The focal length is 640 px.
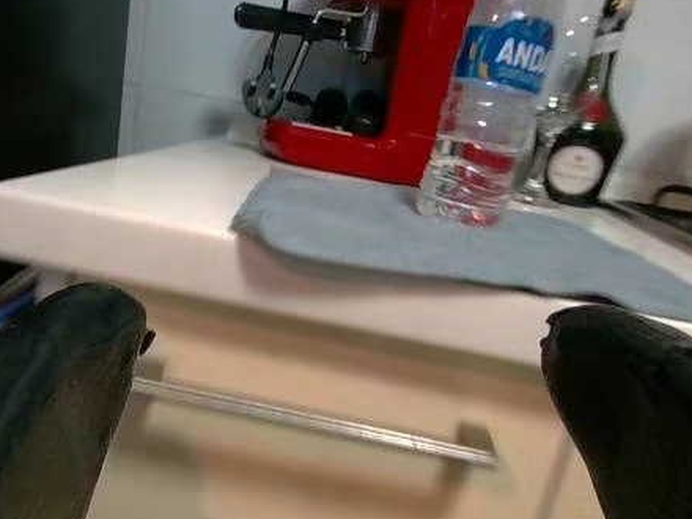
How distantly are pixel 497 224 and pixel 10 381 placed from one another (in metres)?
0.410

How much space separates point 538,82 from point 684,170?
1.299 feet

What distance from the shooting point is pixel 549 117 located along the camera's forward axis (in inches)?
28.01

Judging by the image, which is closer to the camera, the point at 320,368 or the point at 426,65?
the point at 320,368

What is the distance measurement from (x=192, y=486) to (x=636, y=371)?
12.28 inches

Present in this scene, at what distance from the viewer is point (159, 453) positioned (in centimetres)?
34.0

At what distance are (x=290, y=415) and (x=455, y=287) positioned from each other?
108mm

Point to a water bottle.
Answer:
[493,76]

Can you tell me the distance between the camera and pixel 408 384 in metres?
0.323

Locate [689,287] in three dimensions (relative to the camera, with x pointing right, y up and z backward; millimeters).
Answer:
(202, -16, -391)

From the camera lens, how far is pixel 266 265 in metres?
0.296

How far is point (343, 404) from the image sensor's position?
328mm

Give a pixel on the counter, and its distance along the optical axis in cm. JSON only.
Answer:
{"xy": [139, 227], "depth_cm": 29.9}

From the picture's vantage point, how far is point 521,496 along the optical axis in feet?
1.113

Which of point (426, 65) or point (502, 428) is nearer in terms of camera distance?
point (502, 428)

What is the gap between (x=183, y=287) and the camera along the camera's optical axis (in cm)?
30.3

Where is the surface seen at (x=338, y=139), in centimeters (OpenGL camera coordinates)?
(-0.8, 11.7, -61.8)

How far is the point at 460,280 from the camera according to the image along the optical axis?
29.6 cm
